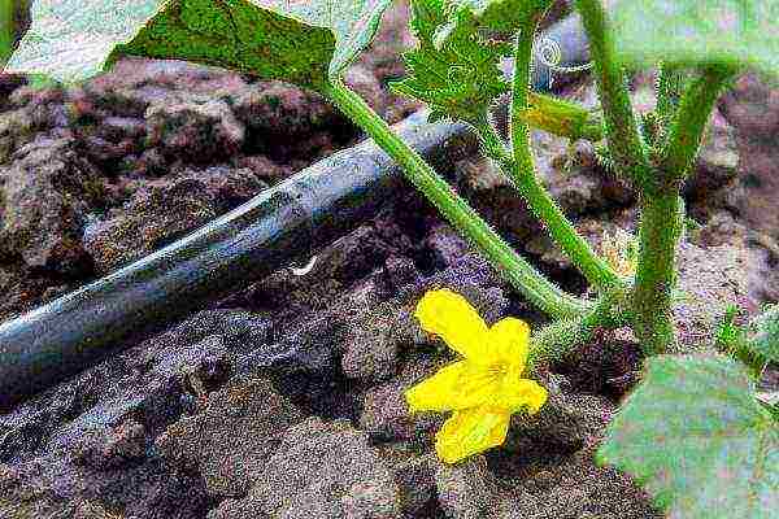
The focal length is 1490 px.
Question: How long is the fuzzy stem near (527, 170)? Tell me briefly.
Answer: Roughly 2.8 inches at its longest.

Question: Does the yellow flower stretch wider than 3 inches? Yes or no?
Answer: No

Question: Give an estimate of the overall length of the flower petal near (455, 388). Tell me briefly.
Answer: I'd say 0.9 inches.

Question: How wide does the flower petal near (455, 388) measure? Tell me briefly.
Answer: That'd be about 0.4 inches.

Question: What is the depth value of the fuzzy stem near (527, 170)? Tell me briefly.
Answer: Depth: 15.3 inches.

